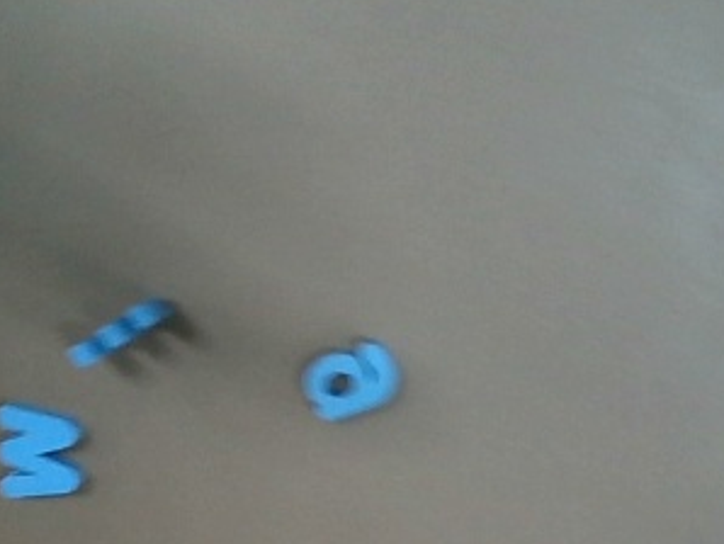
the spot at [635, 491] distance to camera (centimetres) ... 35.7
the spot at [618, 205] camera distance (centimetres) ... 34.3
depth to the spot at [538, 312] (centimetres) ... 35.1
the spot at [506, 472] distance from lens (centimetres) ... 36.1
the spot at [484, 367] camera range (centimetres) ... 35.6
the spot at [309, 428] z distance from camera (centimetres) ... 36.7
